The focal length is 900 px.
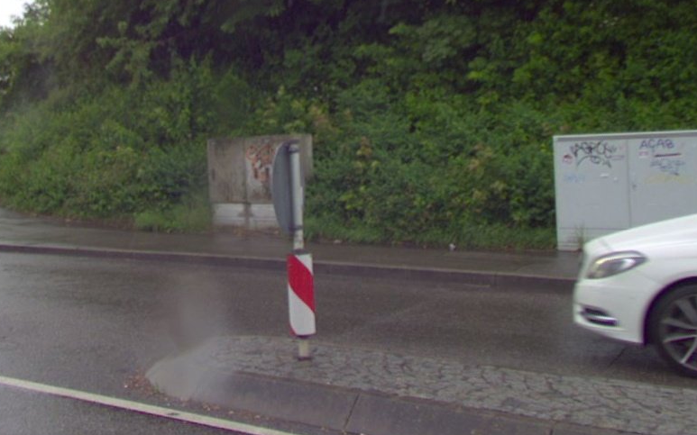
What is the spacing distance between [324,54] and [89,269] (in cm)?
766

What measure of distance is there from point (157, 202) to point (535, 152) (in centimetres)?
654

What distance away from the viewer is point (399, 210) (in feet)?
45.4

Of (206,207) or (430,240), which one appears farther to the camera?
(206,207)

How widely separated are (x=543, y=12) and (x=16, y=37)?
21016 mm

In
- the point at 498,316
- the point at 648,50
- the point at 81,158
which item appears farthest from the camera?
the point at 81,158

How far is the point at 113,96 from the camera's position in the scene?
18.1 metres

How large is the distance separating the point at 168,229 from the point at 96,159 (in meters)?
3.34

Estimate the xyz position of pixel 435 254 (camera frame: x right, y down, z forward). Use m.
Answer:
(1.20, 0.50, 13.54)

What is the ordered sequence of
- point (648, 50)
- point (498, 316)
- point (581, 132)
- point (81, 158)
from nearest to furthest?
1. point (498, 316)
2. point (581, 132)
3. point (648, 50)
4. point (81, 158)

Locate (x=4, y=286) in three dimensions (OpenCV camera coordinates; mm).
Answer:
(-4024, 829, 10138)

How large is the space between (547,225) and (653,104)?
3.44 m

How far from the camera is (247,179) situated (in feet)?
50.3

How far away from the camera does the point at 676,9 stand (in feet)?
50.6

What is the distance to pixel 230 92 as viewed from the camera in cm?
1721

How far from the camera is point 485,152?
14.0 m

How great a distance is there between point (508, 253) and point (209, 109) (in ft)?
21.9

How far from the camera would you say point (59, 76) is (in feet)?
91.2

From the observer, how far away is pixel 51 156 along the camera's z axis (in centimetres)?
1965

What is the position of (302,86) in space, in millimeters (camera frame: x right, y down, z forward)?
(-882, -2421, 17108)

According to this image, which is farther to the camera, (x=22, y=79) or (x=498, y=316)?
(x=22, y=79)

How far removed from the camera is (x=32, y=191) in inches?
719
